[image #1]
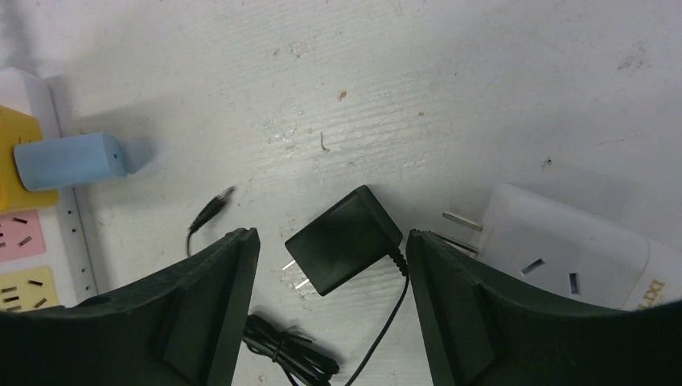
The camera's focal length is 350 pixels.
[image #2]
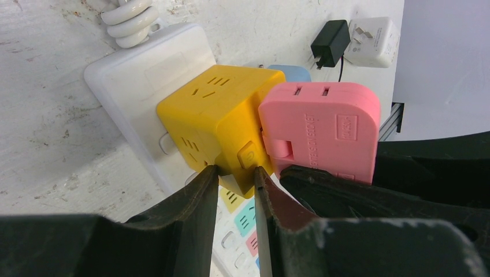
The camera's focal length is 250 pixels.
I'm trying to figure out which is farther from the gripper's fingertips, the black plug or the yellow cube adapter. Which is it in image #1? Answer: The yellow cube adapter
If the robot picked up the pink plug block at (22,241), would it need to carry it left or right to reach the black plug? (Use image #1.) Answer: Right
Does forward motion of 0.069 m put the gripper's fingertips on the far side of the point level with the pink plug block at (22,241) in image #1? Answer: Yes
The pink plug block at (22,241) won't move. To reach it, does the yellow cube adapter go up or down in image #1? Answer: Down
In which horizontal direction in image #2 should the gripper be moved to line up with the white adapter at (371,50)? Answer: Right
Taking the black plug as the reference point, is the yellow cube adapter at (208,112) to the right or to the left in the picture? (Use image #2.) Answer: Left
